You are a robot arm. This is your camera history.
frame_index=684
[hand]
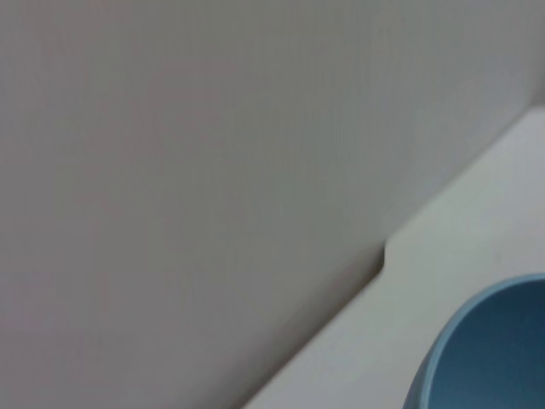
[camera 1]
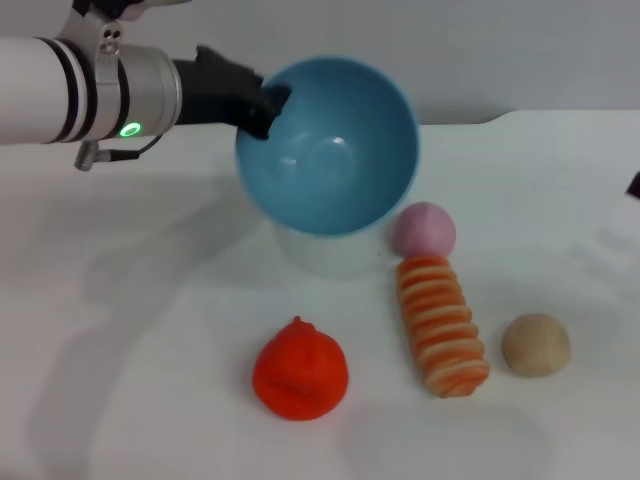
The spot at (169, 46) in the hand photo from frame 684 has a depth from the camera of 28.0 cm.
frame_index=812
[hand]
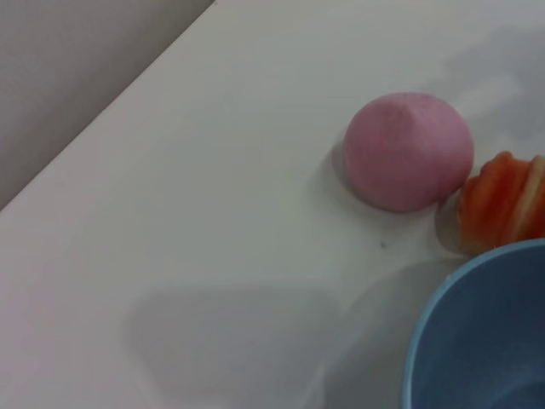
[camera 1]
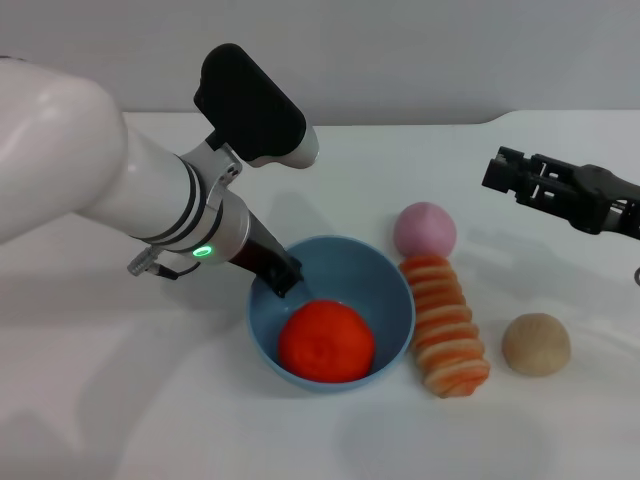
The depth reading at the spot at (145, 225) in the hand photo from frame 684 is 30.7 cm.
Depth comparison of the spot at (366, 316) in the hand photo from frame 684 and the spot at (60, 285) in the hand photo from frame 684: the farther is the spot at (366, 316) in the hand photo from frame 684.
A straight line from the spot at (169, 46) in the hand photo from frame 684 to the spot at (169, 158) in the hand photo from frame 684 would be 6.3 cm long.
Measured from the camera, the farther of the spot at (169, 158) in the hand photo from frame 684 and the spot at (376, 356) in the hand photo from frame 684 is the spot at (376, 356) in the hand photo from frame 684.
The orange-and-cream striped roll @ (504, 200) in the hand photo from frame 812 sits 23.6 cm from the camera.
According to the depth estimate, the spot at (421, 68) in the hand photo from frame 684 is 48.1 cm from the camera.
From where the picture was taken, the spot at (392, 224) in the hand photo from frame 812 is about 28.1 cm away.
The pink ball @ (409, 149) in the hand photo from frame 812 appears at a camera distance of 25.2 cm.
